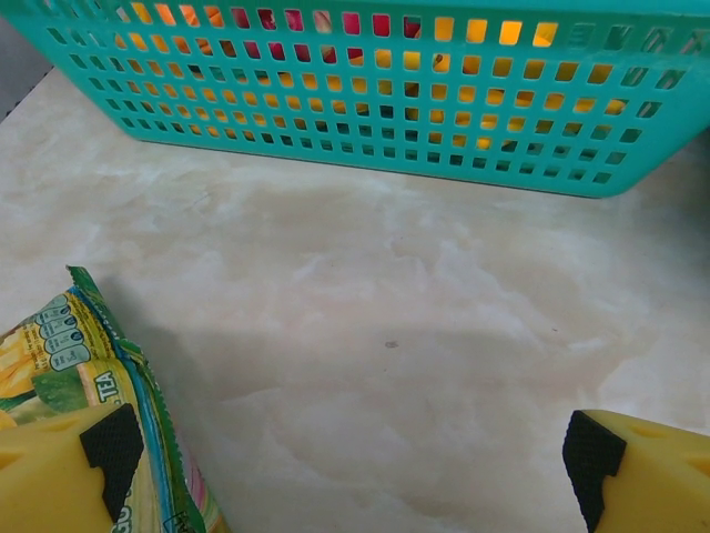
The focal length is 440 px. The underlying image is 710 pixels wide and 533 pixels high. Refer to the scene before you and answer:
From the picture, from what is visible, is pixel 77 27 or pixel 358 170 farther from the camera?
pixel 358 170

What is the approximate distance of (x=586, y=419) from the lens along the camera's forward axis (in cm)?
8.6

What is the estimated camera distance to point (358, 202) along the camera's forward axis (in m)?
0.222

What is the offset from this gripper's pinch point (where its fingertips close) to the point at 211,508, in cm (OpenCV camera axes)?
(-4.2, 3.8, 3.8)

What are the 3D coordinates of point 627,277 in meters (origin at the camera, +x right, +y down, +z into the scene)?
(0.119, 0.003, 0.185)

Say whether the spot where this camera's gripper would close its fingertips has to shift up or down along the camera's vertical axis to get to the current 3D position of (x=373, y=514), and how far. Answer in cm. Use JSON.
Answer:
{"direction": "down", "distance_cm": 4.4}

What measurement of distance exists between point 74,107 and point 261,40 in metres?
0.202

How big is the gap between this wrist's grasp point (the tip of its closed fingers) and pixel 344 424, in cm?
6.6

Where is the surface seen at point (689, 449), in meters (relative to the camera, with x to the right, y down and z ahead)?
(0.057, 0.030, 0.071)

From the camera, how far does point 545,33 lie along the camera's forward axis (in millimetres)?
140

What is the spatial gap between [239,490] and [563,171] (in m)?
0.185

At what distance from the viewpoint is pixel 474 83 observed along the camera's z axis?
0.161 meters

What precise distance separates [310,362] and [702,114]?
0.551 ft

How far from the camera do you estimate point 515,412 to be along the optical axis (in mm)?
155

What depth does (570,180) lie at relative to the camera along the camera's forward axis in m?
0.200

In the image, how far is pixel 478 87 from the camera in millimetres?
163

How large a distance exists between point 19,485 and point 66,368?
0.102 meters

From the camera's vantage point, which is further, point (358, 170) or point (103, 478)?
point (358, 170)

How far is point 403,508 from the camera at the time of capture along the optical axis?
139mm

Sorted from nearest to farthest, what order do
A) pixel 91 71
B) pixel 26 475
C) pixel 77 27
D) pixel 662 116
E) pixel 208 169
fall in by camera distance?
pixel 26 475 < pixel 662 116 < pixel 77 27 < pixel 91 71 < pixel 208 169

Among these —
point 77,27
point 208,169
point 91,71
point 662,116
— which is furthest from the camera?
point 208,169

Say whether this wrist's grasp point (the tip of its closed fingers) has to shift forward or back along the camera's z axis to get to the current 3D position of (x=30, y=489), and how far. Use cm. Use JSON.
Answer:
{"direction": "back", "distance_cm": 2.9}

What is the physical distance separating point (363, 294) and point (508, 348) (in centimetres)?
6.2

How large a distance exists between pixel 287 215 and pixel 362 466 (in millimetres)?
124

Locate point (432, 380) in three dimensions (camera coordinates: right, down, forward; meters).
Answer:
(0.032, 0.041, 0.164)

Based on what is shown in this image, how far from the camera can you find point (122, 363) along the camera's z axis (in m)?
0.158
